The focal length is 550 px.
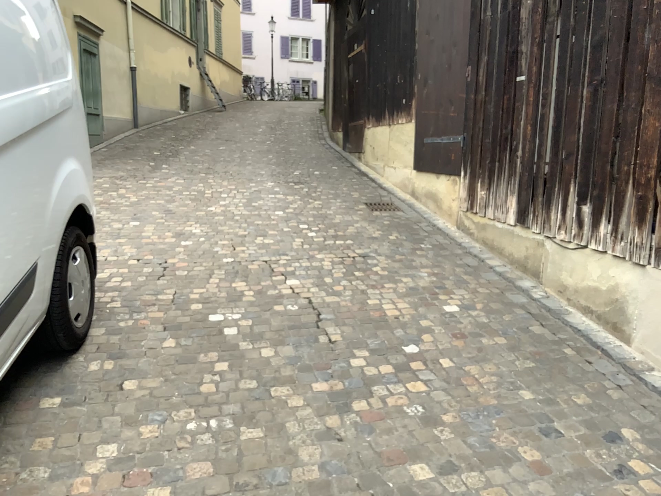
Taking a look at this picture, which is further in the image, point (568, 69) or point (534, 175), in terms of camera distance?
point (534, 175)

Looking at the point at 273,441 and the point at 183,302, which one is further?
the point at 183,302

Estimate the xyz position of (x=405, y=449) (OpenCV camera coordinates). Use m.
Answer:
(0.33, 0.84, 2.30)

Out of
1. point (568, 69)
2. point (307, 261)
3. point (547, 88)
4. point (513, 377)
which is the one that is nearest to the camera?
point (513, 377)

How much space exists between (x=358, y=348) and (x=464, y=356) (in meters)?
0.59

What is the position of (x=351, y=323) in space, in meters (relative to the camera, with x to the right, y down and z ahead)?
(0.17, 0.47, 3.51)

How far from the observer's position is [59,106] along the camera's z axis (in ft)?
8.68

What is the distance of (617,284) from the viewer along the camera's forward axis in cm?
326

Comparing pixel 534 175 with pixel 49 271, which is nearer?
pixel 49 271

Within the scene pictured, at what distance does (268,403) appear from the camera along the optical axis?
262cm

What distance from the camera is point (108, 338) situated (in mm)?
3168

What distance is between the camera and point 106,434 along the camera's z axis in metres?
2.33

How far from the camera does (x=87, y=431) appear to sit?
7.68ft

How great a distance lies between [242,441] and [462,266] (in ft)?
9.33

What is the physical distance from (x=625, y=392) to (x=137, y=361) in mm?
2513

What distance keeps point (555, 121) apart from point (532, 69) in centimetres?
57

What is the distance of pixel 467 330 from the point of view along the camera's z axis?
343cm

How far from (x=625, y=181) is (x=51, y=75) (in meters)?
3.12

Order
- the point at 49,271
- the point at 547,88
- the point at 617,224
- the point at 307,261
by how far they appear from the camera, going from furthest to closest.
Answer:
the point at 307,261
the point at 547,88
the point at 617,224
the point at 49,271

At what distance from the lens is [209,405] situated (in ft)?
8.43

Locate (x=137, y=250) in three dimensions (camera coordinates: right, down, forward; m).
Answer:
(-1.60, 0.02, 4.69)

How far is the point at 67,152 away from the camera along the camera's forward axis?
274 cm

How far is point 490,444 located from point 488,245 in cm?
288
